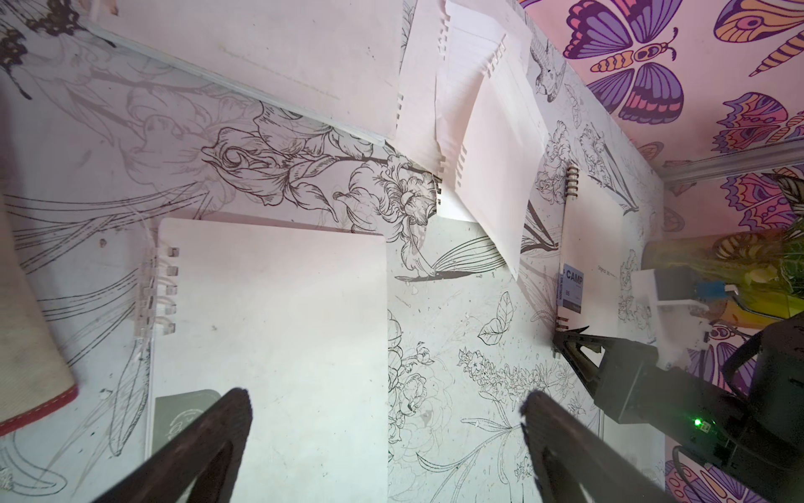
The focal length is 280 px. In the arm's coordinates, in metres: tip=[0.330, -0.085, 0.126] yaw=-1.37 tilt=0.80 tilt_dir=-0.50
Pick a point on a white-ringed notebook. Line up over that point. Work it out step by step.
White-ringed notebook: at (269, 331)
Spot straight below the gripper: (295, 345)
Offset right in the picture ~ -0.016 m
Offset up in the picture ~ 0.009 m
Picture right, in the arm's axes = (cos(yaw), sin(yaw)) = (cos(-1.37), sin(-1.37)) = (0.199, -0.980)
Picture up, in the arm's axes = (-sin(yaw), cos(yaw)) = (0.980, 0.199)
Move = offset right * picture right + offset up * picture up = -0.016 * (0.199, -0.980) + 0.009 * (0.980, 0.199) = (0.006, 0.017) m
Goal = tip + move = (0.330, -0.085) + (0.006, 0.017) = (0.336, -0.068) m
Distance to move = sqrt(0.006**2 + 0.017**2) = 0.018 m
Already lined up (within 0.02 m)? 0.018 < 0.02, so yes
